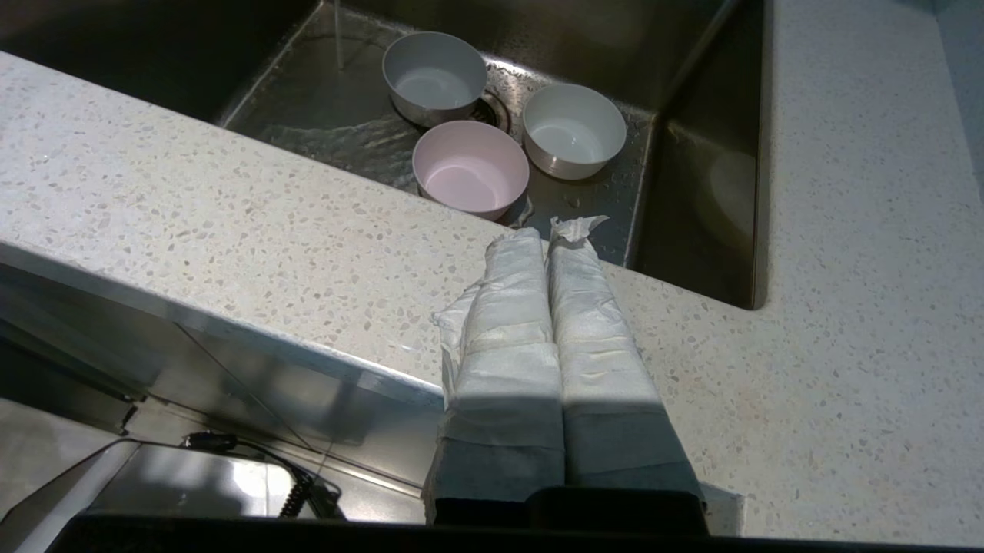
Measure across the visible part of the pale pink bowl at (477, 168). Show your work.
Real size ≈ 12.6 cm
Edges: (415, 148), (526, 185)
Size in the image = √((526 - 415)² + (185 - 148)²) = 117 px
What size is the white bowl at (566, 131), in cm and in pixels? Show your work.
Real size ≈ 12.1 cm
Edges: (523, 131), (626, 131)
Size in the image = 626 - 523 = 103 px
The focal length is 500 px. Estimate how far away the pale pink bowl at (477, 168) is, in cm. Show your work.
Depth = focal length × real size / size in the image = 500 × 12.6 / 117 = 53.8 cm
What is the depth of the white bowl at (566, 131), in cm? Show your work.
Depth = focal length × real size / size in the image = 500 × 12.1 / 103 = 58.7 cm
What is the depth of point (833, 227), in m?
0.309
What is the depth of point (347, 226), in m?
0.253
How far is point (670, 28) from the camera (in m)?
0.549
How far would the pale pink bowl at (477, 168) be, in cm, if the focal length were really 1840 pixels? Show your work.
Depth = focal length × real size / size in the image = 1840 × 12.6 / 117 = 198.2 cm
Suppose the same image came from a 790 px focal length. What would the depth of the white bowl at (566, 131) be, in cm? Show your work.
Depth = focal length × real size / size in the image = 790 × 12.1 / 103 = 92.8 cm
